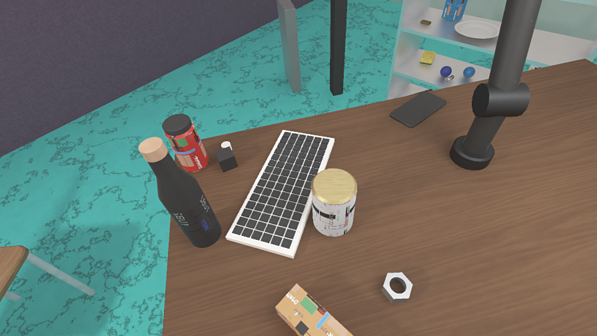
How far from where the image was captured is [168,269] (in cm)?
50.5

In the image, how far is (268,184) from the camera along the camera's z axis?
593mm

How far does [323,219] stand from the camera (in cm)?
48.5

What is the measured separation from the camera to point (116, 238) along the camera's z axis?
5.386 feet

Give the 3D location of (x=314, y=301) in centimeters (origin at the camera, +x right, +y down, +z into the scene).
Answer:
(2.3, 19.1, 41.7)

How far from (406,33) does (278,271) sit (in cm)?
153.7

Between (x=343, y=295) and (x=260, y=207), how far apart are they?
0.21m

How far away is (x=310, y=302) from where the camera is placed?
0.42 metres

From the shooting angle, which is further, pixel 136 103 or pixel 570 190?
pixel 136 103

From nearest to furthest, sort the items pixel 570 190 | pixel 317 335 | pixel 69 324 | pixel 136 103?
1. pixel 317 335
2. pixel 570 190
3. pixel 69 324
4. pixel 136 103

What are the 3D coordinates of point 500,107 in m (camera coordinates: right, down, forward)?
(0.341, -0.102, 0.491)

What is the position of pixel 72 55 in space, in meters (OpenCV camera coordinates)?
(-1.731, -0.864, 2.217)

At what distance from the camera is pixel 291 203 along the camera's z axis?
21.95 inches

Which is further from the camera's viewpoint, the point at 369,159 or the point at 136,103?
the point at 136,103

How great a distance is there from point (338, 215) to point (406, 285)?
14.5 cm

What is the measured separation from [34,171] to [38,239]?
2.143 ft

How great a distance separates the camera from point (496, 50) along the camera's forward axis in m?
0.48

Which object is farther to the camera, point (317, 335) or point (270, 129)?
point (270, 129)

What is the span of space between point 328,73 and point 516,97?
2272 mm

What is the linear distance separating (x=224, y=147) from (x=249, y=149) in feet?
0.19

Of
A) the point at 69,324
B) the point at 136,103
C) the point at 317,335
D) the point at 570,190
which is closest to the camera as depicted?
the point at 317,335

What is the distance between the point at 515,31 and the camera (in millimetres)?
450

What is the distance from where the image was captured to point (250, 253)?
0.51m
